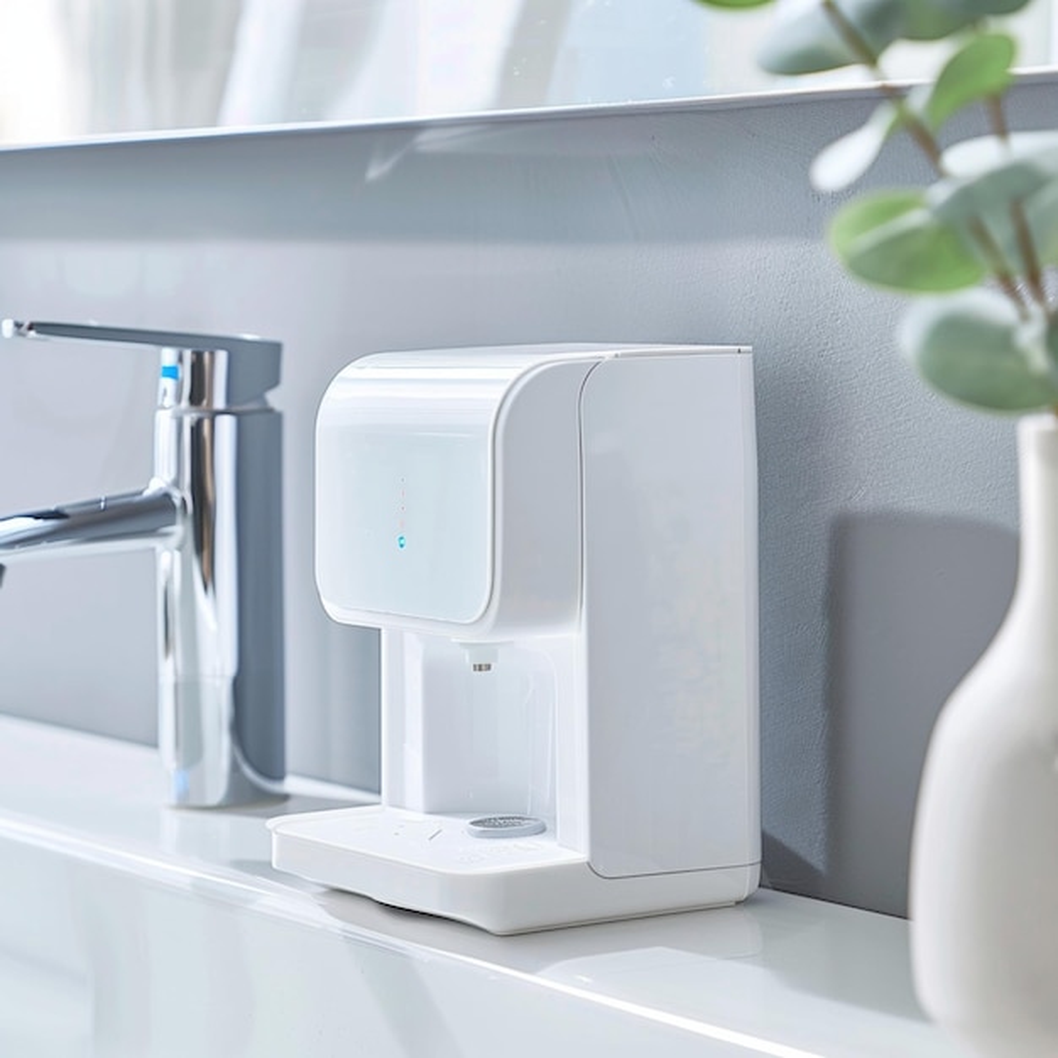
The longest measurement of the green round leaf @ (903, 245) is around 46 mm.
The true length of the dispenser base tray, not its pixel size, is 196 mm.
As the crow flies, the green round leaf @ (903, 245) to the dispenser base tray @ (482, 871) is 414 mm.
